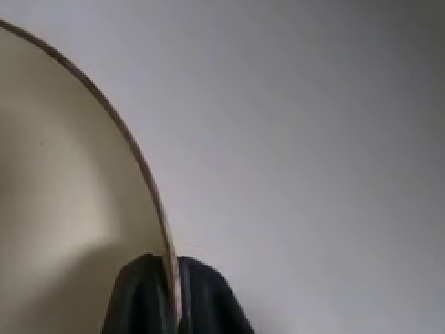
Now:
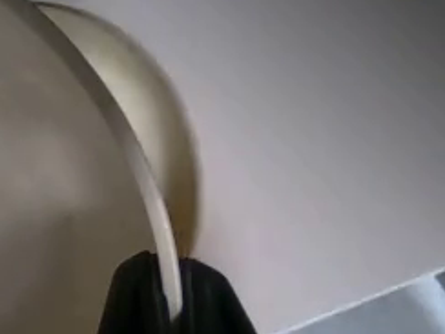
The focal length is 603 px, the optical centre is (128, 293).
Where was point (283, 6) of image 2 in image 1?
[309, 90]
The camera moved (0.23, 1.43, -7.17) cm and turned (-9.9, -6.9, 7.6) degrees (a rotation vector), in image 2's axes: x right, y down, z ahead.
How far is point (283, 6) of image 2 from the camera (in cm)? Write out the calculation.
In image 1: (309, 90)
Lens distortion: small
Without the rotation = (309, 90) rotated by (9.9, 6.9, -7.6) degrees = (371, -78)
Disparity in x = 371 − 283 = 88 px
Pixels from centre = 371 − 128 = 243 px
Depth = (focal length × move right − pixels from centre × move ahead) ÷ disparity = (603 × 0.23 − 243 × (-7.17)) ÷ 88 = (138.69 − (-1742.31)) ÷ 88 = 1881 ÷ 88 = 21.4 cm
